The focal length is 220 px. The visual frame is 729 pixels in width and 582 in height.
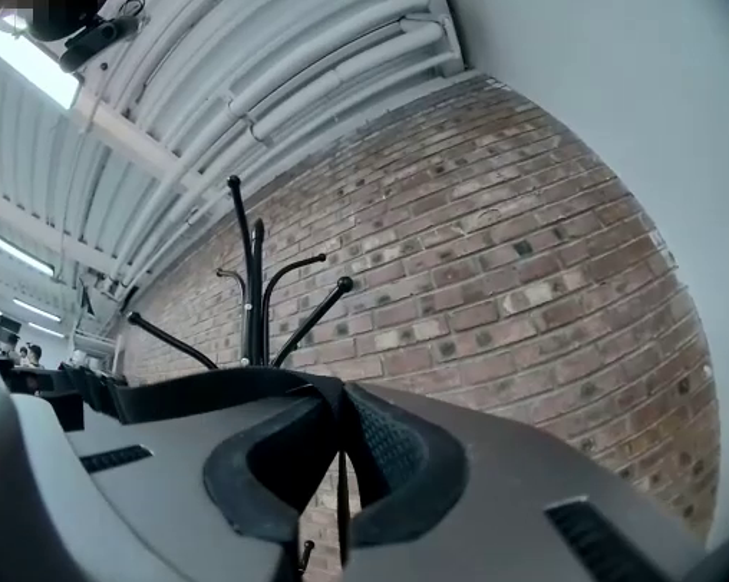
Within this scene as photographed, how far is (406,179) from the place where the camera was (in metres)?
0.693

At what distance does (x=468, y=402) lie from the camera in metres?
0.426

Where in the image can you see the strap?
(195, 397)

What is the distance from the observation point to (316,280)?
27.79 inches

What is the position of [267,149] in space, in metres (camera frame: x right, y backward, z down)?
(-0.502, -0.933, -0.747)

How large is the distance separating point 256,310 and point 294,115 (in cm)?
96.8

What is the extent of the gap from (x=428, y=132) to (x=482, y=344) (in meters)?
0.798

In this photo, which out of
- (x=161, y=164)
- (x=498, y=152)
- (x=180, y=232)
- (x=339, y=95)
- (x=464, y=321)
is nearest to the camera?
(x=464, y=321)

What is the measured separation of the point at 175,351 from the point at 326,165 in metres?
1.344

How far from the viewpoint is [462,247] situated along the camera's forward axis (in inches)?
21.27

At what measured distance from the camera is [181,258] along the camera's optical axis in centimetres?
141.3

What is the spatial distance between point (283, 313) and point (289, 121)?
901 millimetres

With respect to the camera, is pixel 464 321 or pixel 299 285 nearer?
pixel 464 321

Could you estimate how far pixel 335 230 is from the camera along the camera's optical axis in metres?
0.749

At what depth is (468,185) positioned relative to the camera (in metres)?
0.588

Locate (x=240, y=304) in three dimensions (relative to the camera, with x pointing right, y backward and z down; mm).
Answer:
(-531, -841, 66)

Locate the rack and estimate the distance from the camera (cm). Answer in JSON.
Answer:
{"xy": [254, 294], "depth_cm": 35.1}

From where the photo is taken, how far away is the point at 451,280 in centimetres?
52.8

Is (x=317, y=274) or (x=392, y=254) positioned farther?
(x=317, y=274)
